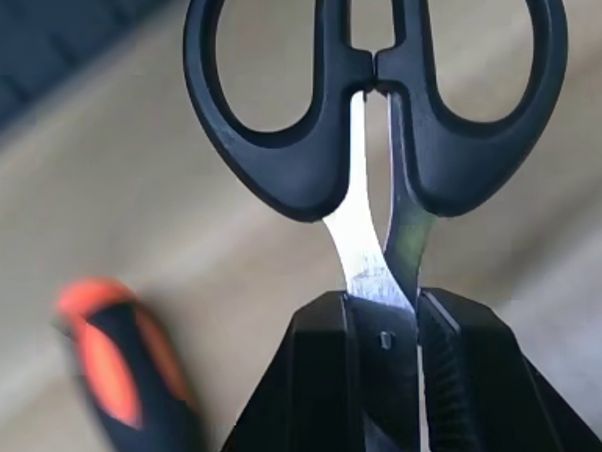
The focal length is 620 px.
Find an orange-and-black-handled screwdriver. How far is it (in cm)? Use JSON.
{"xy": [133, 382], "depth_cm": 16.4}
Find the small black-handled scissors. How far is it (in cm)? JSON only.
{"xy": [307, 171], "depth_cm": 9.6}
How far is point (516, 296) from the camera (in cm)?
16.1
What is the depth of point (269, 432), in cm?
6.8
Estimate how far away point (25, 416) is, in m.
0.208
